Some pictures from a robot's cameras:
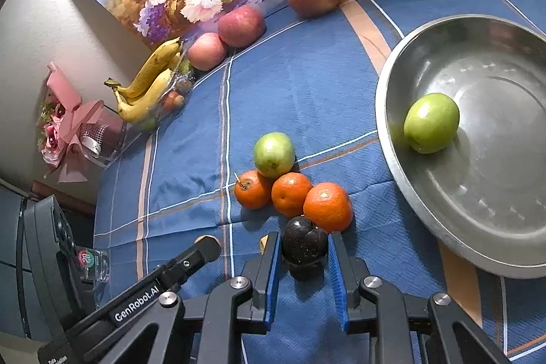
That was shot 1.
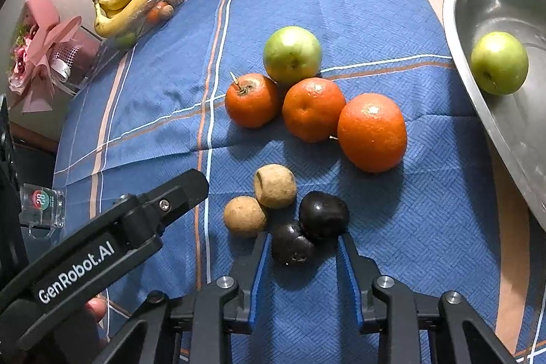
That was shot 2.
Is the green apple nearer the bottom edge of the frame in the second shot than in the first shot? No.
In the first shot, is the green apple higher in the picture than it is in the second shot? No.
